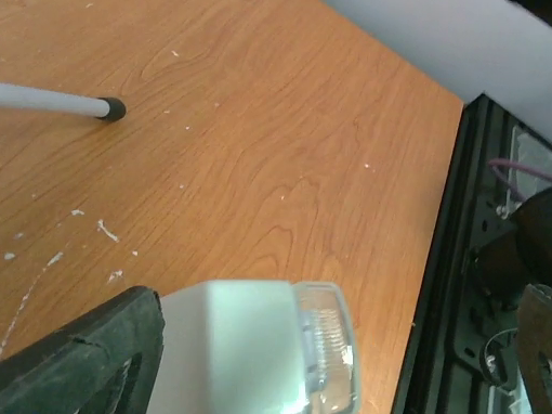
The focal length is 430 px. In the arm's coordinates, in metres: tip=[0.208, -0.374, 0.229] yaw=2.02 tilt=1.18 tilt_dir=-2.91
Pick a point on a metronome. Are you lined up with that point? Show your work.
Metronome: at (260, 346)
Going straight down, the gripper lands at: (295, 342)
Error right in the image: about -0.009 m
Error up in the image: about -0.003 m
Image right, in the arm's axes = (cos(yaw), sin(yaw)) = (cos(2.02), sin(2.02)) = (-0.434, 0.901)
Image up, in the arm's axes = (-sin(yaw), cos(yaw)) = (-0.901, -0.434)
Move = error right * image right + error up * image up = -0.009 * (-0.434, 0.901) + (-0.003) * (-0.901, -0.434) = (0.007, -0.007) m
Goal = tip + move = (0.208, -0.374) + (0.007, -0.007) = (0.215, -0.381) m
Length of the move = sqrt(0.007^2 + (-0.007)^2) = 0.010 m
Lined up (within 0.02 m)? 0.010 < 0.02, so yes
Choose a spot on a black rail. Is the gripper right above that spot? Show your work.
Black rail: at (455, 254)
Going straight down, the gripper lands at: (295, 342)
Error right in the image: about 0.239 m
Error up in the image: about 0.164 m
Image right, in the arm's axes = (cos(yaw), sin(yaw)) = (cos(2.02), sin(2.02)) = (-0.434, 0.901)
Image up, in the arm's axes = (-sin(yaw), cos(yaw)) = (-0.901, -0.434)
Move = error right * image right + error up * image up = 0.239 * (-0.434, 0.901) + 0.164 * (-0.901, -0.434) = (-0.251, 0.144) m
Goal = tip + move = (0.208, -0.374) + (-0.251, 0.144) = (-0.043, -0.230) m
Length of the move = sqrt((-0.251)^2 + 0.144^2) = 0.289 m
Lined up (within 0.02 m)? 0.289 >= 0.02, so no
